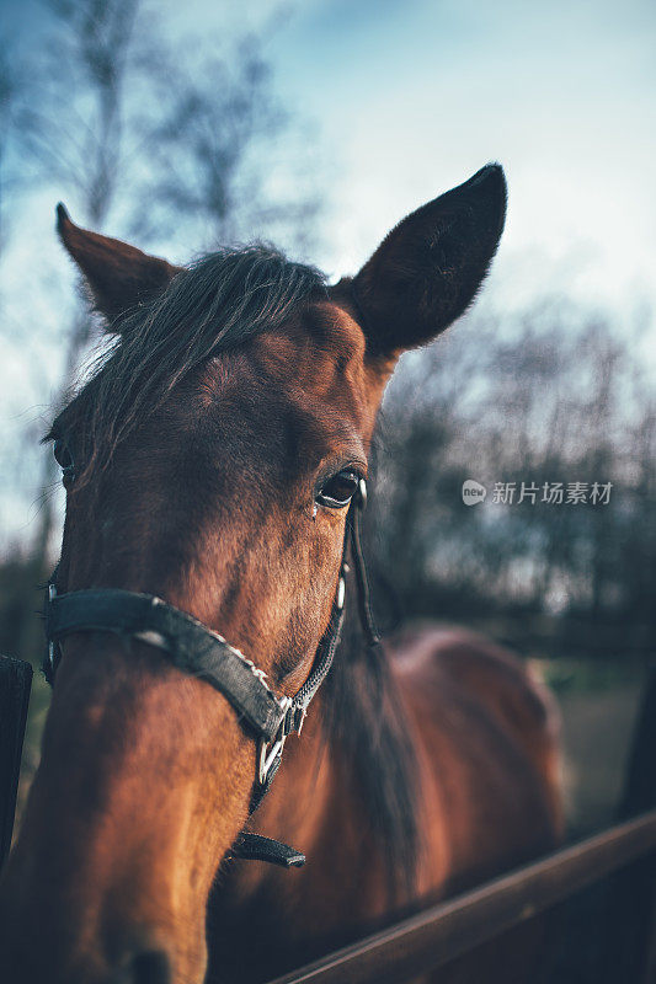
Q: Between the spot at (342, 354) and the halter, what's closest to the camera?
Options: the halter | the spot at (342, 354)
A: the halter
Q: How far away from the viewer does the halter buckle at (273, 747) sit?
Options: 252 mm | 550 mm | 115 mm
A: 550 mm
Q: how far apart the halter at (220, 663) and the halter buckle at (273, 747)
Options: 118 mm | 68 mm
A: 118 mm
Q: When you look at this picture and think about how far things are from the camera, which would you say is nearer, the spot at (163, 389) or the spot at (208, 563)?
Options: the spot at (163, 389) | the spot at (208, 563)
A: the spot at (208, 563)
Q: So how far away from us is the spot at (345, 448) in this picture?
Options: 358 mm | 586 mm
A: 586 mm
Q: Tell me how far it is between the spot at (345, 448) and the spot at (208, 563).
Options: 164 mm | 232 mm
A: 164 mm
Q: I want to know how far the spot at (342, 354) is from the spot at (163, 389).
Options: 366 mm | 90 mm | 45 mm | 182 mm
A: 182 mm
